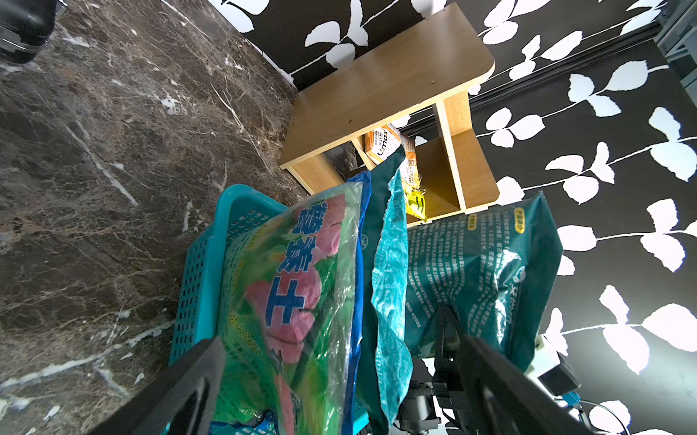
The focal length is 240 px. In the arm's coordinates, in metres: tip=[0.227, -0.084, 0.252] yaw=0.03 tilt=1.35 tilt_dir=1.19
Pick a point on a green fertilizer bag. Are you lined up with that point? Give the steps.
Green fertilizer bag: at (485, 259)
Where the gripper would land if lowered vertically: (73, 377)
Error right in the picture ≈ 0.205 m
Error up in the picture ≈ 0.107 m
Picture right, in the arm's axes = (cos(yaw), sin(yaw)) = (cos(0.03), sin(0.03)) = (1.000, 0.030)
Picture up, in the arm's axes = (-sin(yaw), cos(yaw)) = (-0.030, 1.000)
Move = error right * picture right + error up * picture up = 0.205 * (1.000, 0.030) + 0.107 * (-0.030, 1.000) = (0.202, 0.113) m
Target = tip + move = (0.227, -0.084) + (0.202, 0.113) = (0.429, 0.029) m
Distance to move = sqrt(0.202^2 + 0.113^2) = 0.231 m
Lined up (within 0.02 m)? 0.231 >= 0.02, so no
